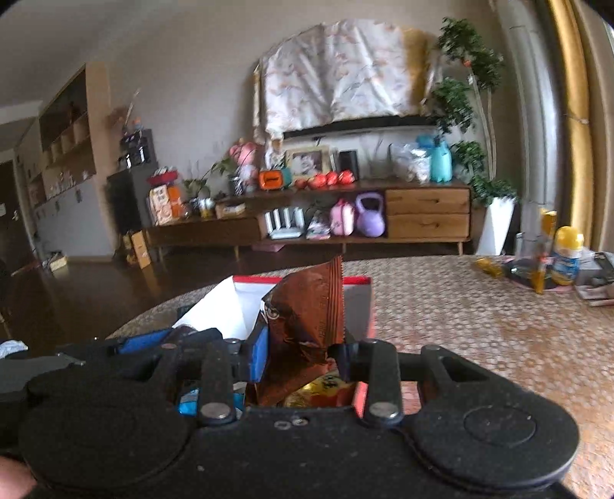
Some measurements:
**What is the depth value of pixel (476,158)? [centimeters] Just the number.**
135.7

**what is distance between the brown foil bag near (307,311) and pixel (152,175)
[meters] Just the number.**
2.586

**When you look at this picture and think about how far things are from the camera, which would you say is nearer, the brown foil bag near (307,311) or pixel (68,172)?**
brown foil bag near (307,311)

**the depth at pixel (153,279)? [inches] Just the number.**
77.5

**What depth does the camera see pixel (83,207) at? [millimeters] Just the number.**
2431

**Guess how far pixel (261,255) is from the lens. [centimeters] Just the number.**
204.1

